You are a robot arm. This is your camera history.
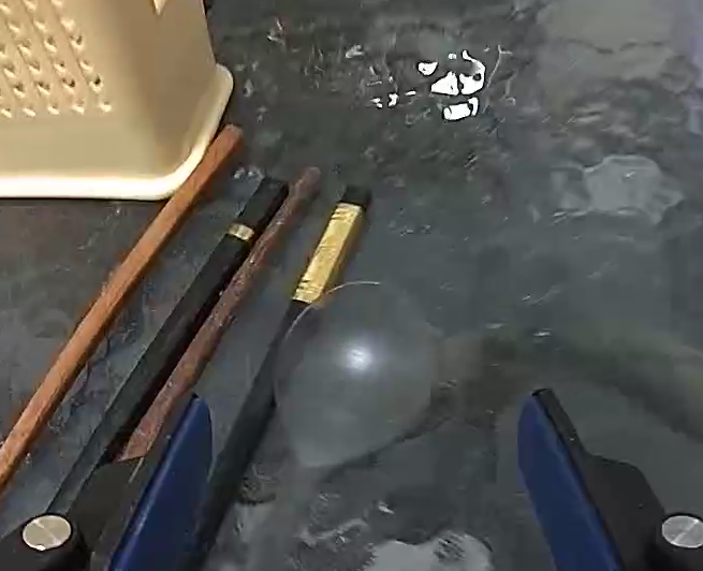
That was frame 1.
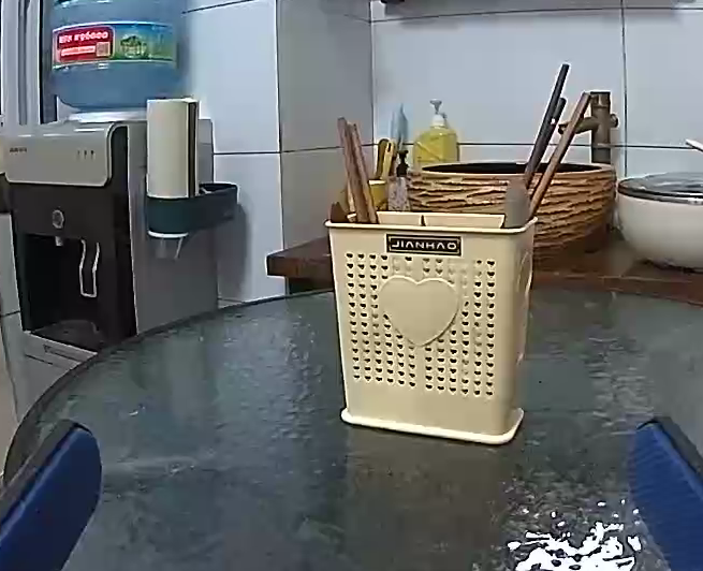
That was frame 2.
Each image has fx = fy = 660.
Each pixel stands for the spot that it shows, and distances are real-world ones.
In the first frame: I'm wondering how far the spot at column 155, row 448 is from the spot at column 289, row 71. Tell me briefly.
I'd say 0.165 m.

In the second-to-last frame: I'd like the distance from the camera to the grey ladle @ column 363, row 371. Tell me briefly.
It's about 0.154 m away.

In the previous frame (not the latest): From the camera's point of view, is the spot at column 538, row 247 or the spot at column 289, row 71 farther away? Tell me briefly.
The farther one is the spot at column 289, row 71.

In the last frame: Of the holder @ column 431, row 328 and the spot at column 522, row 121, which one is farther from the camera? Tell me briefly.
The spot at column 522, row 121 lies farther out.

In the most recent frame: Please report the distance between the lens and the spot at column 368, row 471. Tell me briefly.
Roughly 0.434 m.

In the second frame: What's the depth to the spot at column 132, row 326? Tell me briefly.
Its depth is about 1.135 m.

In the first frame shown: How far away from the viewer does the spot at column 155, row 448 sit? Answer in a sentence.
The camera is 0.100 m from the spot at column 155, row 448.

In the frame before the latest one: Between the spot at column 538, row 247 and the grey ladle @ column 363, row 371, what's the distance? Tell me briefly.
I get 0.061 m.

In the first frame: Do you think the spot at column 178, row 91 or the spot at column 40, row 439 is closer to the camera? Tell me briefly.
Pretty sure it's the spot at column 40, row 439.

